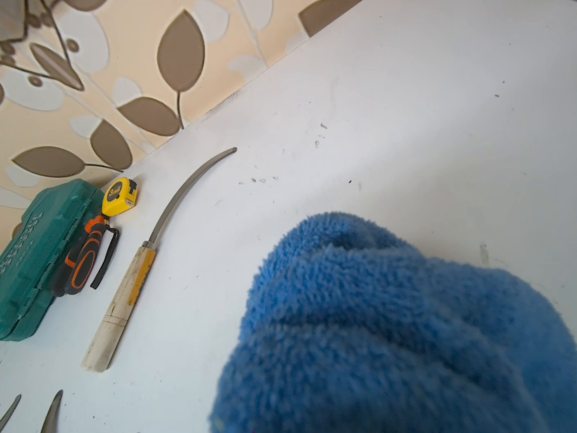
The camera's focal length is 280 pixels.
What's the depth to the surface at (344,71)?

Depth: 35.1 cm.

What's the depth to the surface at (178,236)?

Depth: 34.2 cm.

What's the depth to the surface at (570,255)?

Depth: 16.5 cm.

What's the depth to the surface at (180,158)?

Depth: 44.4 cm.

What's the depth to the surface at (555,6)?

Depth: 25.4 cm.

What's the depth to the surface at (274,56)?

Depth: 46.6 cm.

